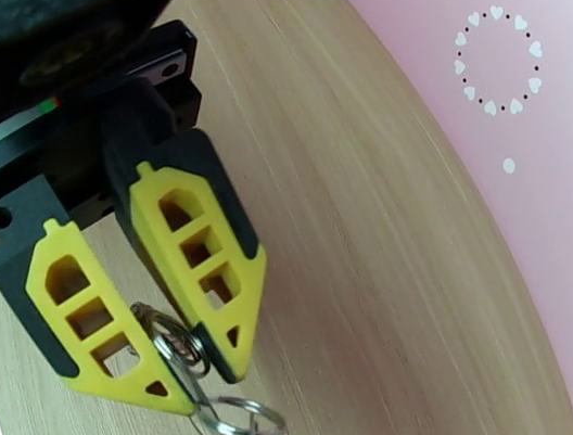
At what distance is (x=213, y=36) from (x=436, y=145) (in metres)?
0.382

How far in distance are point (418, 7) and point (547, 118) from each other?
12.09 inches

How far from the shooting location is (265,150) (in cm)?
56.1

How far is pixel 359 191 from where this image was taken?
58.2 cm

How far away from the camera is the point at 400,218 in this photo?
58.6 cm

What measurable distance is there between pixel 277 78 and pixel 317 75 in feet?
0.234

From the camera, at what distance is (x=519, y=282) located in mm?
619

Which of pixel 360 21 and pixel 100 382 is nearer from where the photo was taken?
pixel 100 382

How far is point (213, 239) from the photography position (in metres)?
0.124

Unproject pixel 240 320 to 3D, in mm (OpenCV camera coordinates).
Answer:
(-13, 28, 124)

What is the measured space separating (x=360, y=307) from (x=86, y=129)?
42.6cm

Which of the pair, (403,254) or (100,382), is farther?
(403,254)

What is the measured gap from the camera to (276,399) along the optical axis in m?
0.418

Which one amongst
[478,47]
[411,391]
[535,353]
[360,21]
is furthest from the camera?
[360,21]

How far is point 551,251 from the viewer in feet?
1.920

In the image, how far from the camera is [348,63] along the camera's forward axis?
715 mm

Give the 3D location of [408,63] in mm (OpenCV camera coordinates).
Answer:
(222, -278, 767)

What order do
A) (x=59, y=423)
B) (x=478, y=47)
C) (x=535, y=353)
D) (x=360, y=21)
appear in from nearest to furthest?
(x=59, y=423) < (x=535, y=353) < (x=478, y=47) < (x=360, y=21)

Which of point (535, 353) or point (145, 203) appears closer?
point (145, 203)

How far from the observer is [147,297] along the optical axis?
42.3 centimetres

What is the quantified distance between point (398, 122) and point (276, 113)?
8.09 inches

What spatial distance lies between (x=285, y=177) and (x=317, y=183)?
0.133 ft

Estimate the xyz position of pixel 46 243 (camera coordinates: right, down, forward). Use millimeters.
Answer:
(-61, 6, 105)
